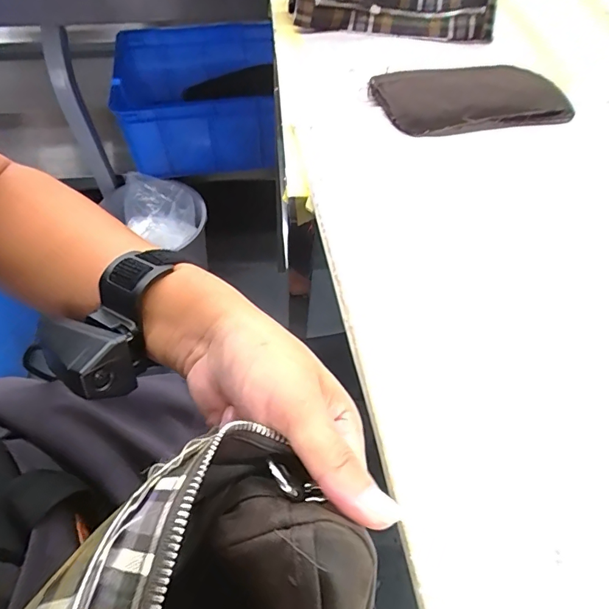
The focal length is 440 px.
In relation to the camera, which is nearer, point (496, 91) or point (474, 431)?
point (496, 91)

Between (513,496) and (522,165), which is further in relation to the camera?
(513,496)

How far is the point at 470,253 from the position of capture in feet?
2.44

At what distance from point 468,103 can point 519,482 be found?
0.77 meters

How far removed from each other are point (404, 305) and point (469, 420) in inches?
11.87

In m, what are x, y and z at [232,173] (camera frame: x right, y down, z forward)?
(-0.178, -0.325, 1.081)

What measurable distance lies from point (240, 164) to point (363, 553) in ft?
3.26

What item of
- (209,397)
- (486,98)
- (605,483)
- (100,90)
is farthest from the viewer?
(100,90)

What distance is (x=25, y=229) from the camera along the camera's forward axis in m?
0.29

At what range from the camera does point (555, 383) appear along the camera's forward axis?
85.4cm

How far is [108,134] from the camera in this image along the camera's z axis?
123.3 centimetres

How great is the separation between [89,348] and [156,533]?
13.7cm

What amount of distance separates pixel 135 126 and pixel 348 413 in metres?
0.97

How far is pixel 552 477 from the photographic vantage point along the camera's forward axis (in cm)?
87.6

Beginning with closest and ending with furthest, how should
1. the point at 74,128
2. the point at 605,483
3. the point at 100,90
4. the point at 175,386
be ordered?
the point at 175,386 < the point at 605,483 < the point at 74,128 < the point at 100,90

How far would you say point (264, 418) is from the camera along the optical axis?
0.20 metres

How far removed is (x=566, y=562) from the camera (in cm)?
82.2

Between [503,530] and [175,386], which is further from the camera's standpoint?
[503,530]

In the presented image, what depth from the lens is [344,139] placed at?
0.60 m

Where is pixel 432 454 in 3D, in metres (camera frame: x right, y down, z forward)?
(0.281, 0.328, 0.959)

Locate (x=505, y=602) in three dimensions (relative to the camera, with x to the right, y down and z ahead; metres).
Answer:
(0.380, 0.563, 0.826)

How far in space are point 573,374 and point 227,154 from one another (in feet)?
2.86

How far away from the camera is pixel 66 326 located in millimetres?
255
